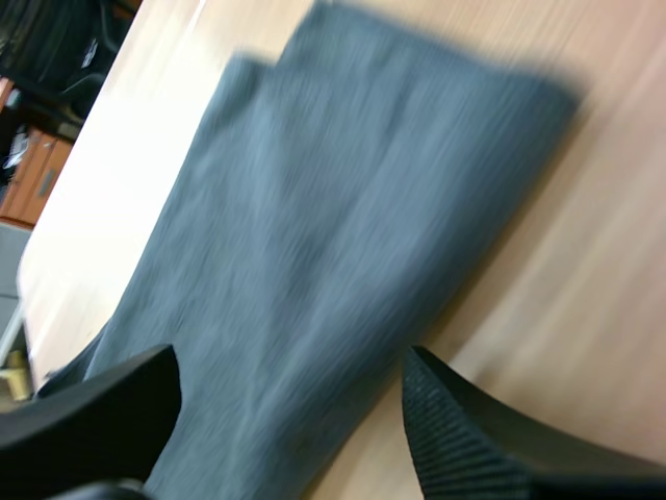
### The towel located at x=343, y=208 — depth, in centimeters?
Depth: 17.3cm.

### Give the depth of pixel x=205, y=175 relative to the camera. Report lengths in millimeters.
248mm.

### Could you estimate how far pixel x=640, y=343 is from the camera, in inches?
It's 4.0in away.

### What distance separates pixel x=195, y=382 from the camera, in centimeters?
Approximately 20.6cm.

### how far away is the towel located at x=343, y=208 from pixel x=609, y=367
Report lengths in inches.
About 4.3in.

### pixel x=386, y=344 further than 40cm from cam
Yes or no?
no

